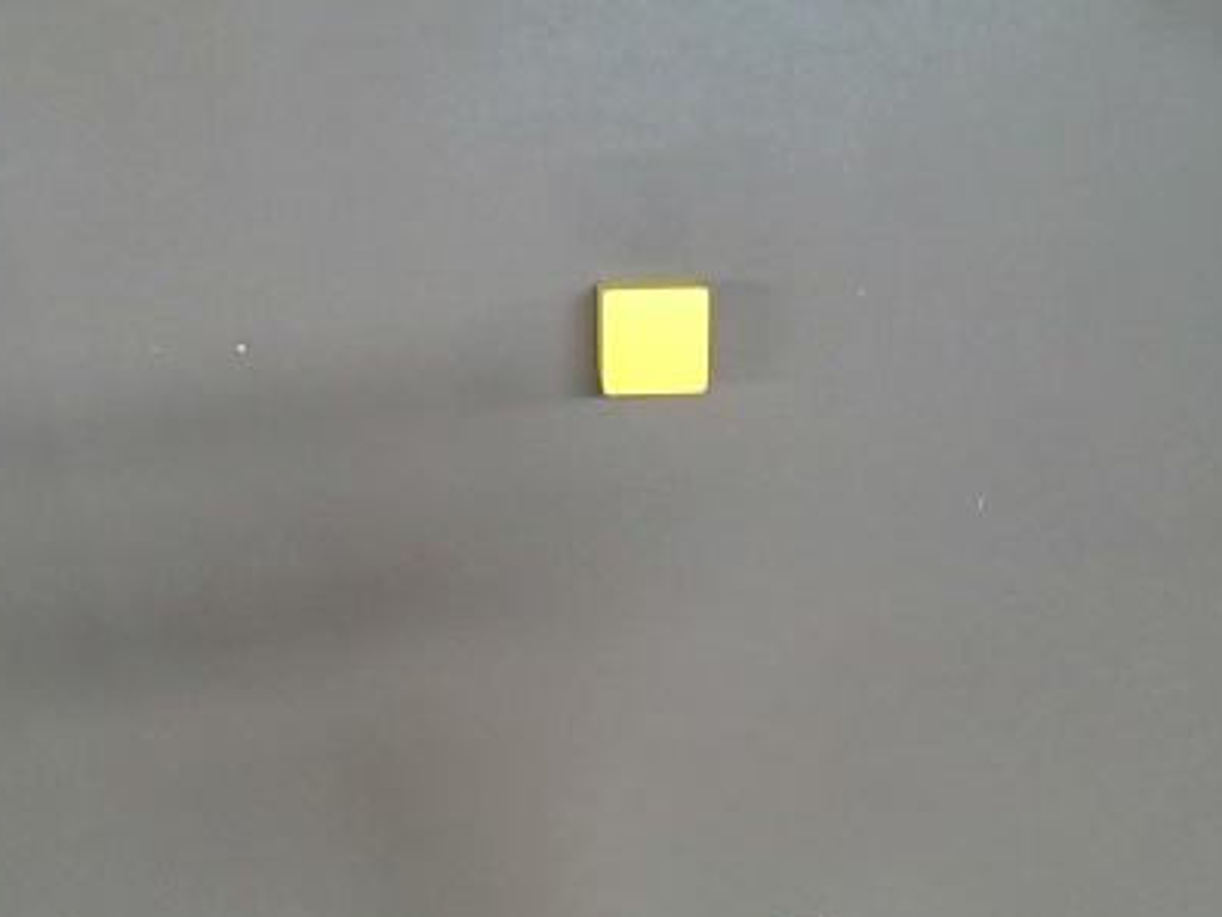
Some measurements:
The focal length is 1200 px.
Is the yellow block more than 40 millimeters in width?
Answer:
yes
